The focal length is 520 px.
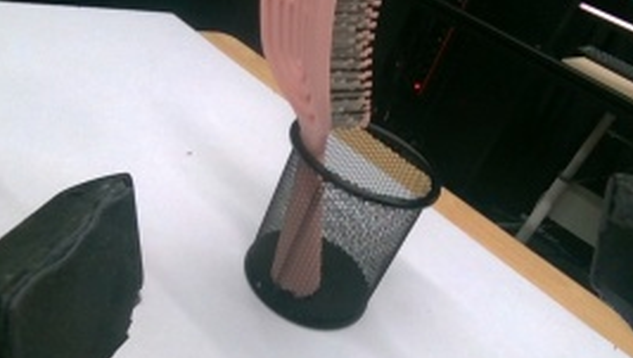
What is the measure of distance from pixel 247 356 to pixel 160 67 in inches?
13.35

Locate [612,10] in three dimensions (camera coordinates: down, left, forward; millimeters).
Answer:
(-478, -840, 1425)

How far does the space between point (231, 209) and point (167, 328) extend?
0.383 feet

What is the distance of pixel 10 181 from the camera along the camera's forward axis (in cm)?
30.8

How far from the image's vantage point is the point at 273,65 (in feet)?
0.867

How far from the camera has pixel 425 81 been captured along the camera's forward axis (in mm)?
2105

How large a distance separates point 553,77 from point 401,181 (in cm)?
87.6

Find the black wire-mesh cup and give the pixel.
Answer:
(340, 228)

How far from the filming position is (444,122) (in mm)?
2013

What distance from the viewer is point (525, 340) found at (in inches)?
14.59

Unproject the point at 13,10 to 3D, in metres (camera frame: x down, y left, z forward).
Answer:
(-0.162, 0.292, 0.491)

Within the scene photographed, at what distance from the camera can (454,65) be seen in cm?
201.6

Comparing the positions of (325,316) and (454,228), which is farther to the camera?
(454,228)

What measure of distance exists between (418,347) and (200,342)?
0.137 meters

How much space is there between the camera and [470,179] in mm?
1764

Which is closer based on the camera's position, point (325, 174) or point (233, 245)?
point (325, 174)

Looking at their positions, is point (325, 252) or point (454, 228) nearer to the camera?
point (325, 252)

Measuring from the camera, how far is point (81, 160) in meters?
0.350
